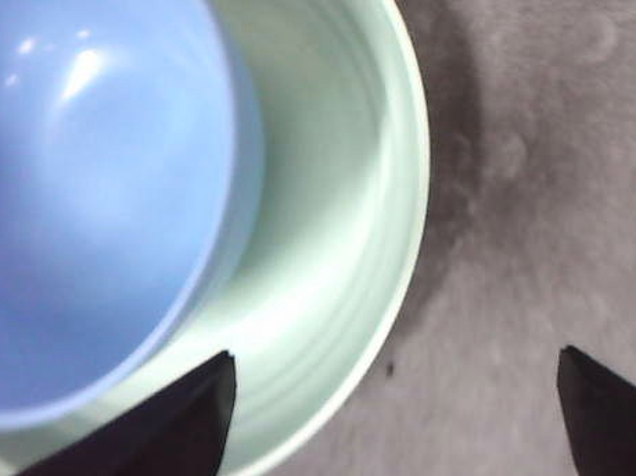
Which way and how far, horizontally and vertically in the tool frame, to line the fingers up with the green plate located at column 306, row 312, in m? You'd move 0.03 m left and 0.03 m down.
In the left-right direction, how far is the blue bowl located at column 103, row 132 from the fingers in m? 0.10 m left.
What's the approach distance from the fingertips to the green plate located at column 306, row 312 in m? 0.07 m.
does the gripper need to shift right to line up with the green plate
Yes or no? no
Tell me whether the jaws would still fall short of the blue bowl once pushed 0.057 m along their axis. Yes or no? yes
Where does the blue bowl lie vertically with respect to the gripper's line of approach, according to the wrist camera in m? Estimate: 0.02 m up.
